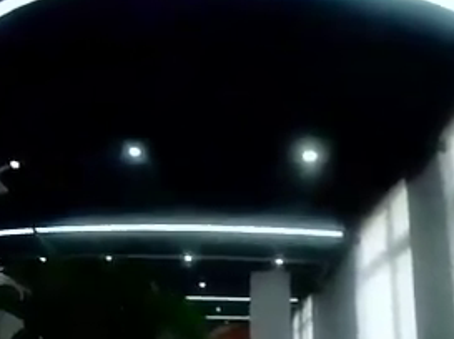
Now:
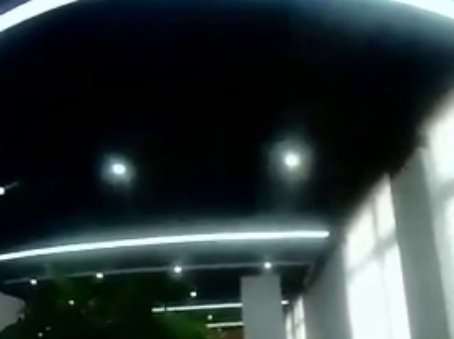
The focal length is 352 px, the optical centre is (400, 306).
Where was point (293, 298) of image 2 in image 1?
[303, 296]
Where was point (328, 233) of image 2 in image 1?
[341, 233]
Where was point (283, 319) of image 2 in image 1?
[291, 317]
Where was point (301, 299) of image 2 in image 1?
[311, 298]
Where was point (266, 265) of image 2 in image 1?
[277, 261]
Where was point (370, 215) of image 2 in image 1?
[384, 217]
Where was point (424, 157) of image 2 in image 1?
[443, 162]
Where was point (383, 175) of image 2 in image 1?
[400, 178]
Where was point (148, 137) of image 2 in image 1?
[166, 123]
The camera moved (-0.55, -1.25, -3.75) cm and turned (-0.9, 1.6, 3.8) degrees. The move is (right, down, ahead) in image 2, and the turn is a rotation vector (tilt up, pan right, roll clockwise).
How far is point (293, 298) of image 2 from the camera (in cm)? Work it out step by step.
In image 1: (303, 296)
Lens distortion: small
Corrected for the turn = (303, 296) rotated by (0.9, -1.6, -3.8) degrees = (292, 297)
Parallax in x = 292 - 293 = -1 px, too small to triangulate
Estimated depth ≈ 564.2 cm
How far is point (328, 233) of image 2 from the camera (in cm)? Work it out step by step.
In image 1: (341, 233)
Lens distortion: small
Corrected for the turn = (341, 233) rotated by (0.9, -1.6, -3.8) degrees = (326, 231)
Parallax in x = 326 - 328 = -2 px, too small to triangulate
Estimated depth ≈ 450.7 cm
